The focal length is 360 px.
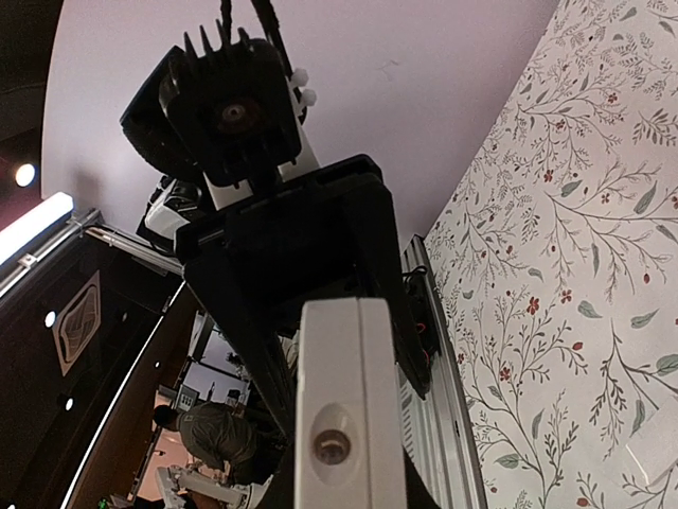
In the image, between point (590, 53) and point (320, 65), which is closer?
point (590, 53)

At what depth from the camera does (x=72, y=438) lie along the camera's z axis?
3.272m

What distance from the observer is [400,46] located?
0.564m

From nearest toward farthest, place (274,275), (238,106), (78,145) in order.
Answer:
(238,106) < (274,275) < (78,145)

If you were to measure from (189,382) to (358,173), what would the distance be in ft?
13.203

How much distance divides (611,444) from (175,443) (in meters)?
3.846

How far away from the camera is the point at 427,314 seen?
0.554 meters

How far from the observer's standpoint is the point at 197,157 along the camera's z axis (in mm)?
110

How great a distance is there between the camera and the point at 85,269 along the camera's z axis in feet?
10.979

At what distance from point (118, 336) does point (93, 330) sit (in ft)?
1.877

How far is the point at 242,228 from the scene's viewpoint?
0.146m

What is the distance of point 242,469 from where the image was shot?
249.2 centimetres

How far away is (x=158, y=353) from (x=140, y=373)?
1.297 ft

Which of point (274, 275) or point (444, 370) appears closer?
point (274, 275)

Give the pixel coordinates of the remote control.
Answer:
(344, 403)

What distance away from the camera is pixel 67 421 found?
332.7 cm

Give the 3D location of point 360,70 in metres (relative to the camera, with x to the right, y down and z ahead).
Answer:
(0.035, -0.327, 0.592)

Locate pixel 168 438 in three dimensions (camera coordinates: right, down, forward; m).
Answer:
(-1.754, 1.884, 3.074)
